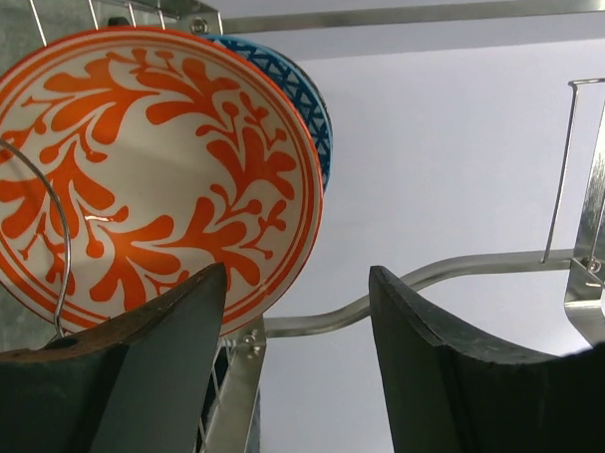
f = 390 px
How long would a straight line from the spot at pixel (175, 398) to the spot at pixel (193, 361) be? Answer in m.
0.014 m
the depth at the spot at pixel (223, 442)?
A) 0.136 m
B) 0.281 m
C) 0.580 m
B)
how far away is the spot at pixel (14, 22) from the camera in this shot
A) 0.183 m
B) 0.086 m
A)
